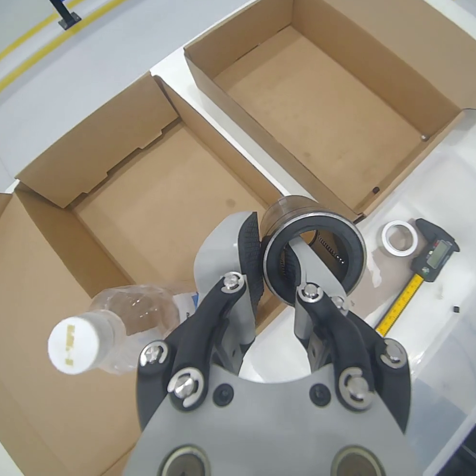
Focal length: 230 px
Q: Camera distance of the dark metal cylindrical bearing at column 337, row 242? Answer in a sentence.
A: I'd say 5.3 inches.
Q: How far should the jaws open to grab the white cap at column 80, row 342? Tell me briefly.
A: Around 1.3 inches across.
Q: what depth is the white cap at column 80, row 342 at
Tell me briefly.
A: Approximately 4.4 inches.
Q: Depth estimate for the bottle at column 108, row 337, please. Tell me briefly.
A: Maybe 4.7 inches.
